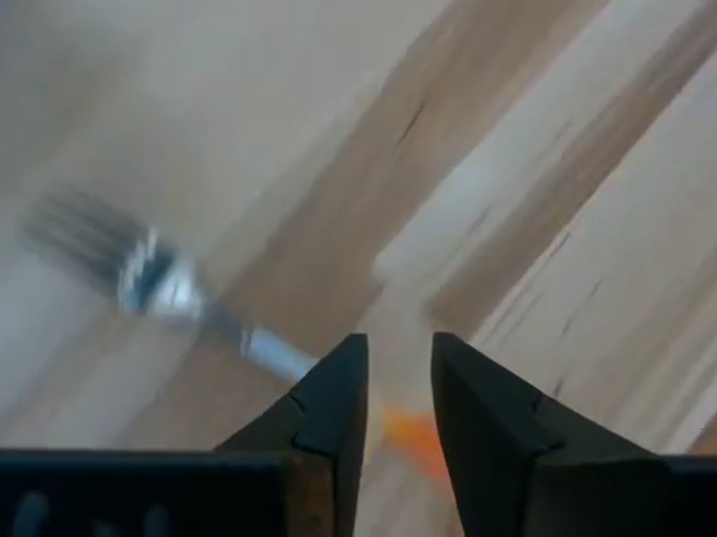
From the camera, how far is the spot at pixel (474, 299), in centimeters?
Estimated at 17.0 cm.
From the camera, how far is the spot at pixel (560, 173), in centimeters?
Estimated at 17.7 cm.
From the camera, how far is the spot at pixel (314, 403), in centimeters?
Estimated at 7.0 cm.
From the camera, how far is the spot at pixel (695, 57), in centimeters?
Estimated at 18.6 cm.
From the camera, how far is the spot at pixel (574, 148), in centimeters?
Estimated at 17.8 cm.
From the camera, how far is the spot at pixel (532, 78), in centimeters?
Estimated at 17.9 cm.
